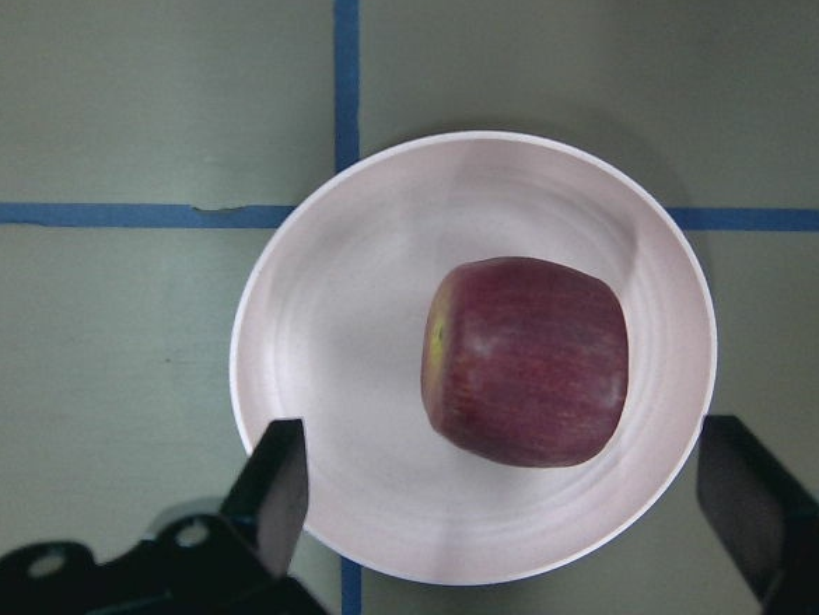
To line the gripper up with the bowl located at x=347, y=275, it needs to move 5.8 cm to the left.
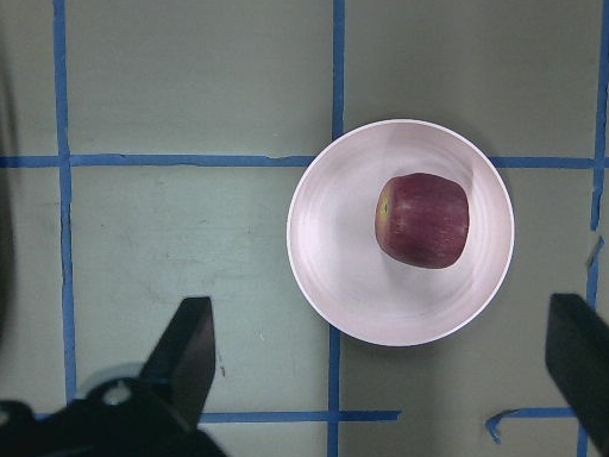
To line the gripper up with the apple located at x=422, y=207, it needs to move 4.6 cm to the right.
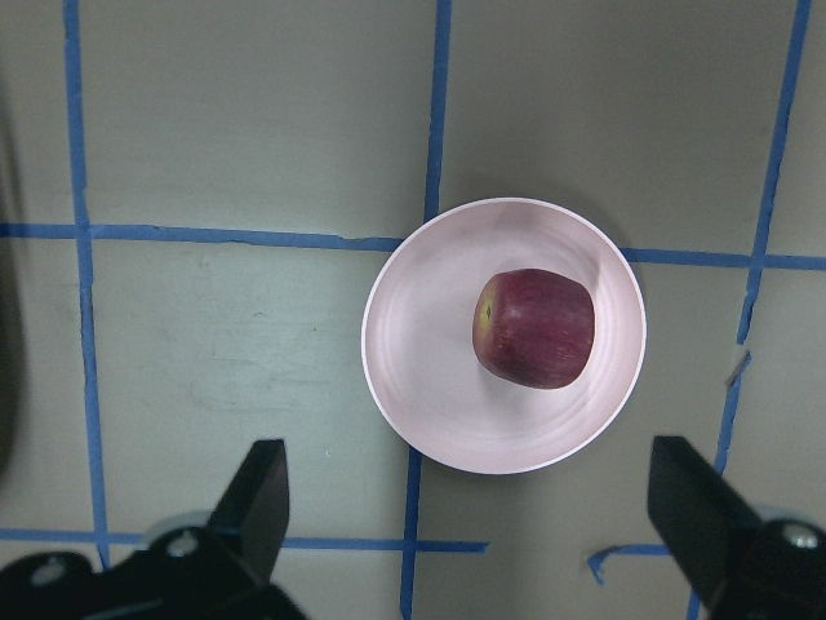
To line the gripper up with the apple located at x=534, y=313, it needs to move 5.0 cm to the right.
